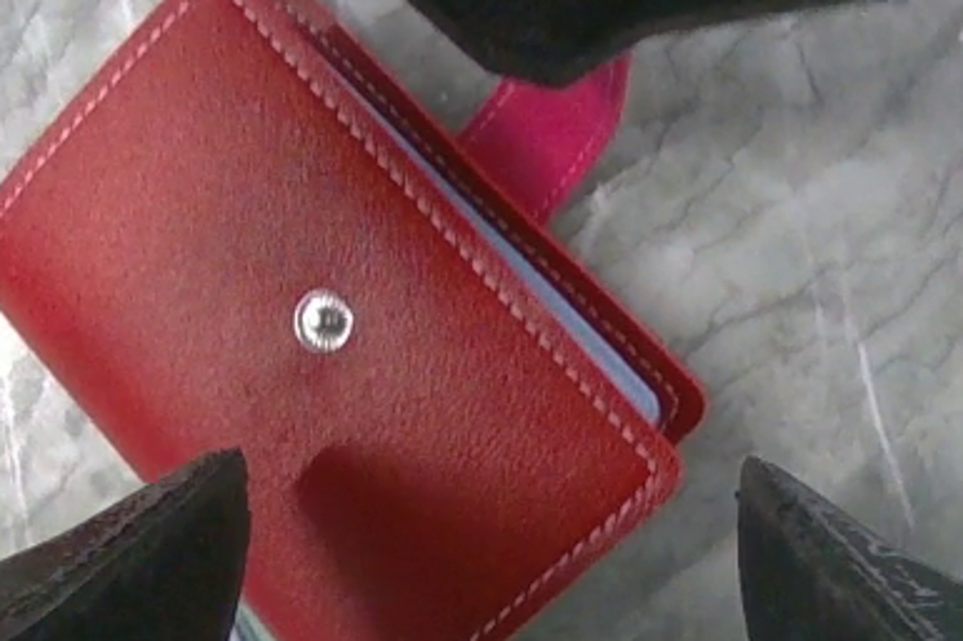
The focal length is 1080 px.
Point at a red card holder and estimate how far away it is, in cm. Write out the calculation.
Position in the image: (216, 194)
Edges: (73, 102), (559, 589)
Size in the image = sqrt((559 - 73)^2 + (589 - 102)^2) = 688 px
Real size ≈ 10.4 cm
Depth = focal length * real size / size in the image = 1080 * 10.4 / 688 = 16.3 cm
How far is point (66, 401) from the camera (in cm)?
19.6
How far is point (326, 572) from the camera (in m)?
0.16
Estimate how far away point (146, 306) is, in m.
0.16
